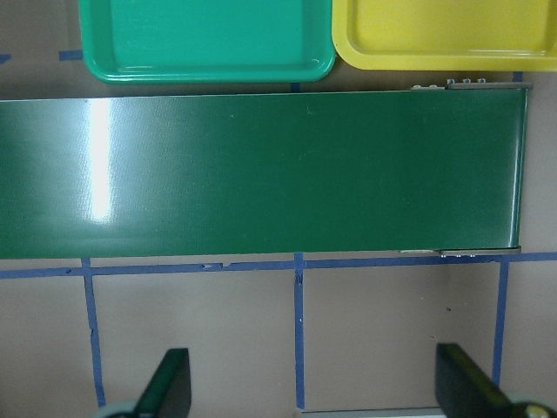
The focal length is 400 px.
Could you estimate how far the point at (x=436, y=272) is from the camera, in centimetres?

46.5 cm.

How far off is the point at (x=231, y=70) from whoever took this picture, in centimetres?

41.1 cm.

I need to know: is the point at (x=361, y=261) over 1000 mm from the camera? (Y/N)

N.

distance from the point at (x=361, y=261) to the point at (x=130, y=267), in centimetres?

26.4 cm.

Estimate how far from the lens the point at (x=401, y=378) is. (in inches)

19.2 in.

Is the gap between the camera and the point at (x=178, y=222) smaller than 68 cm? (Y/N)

Y.

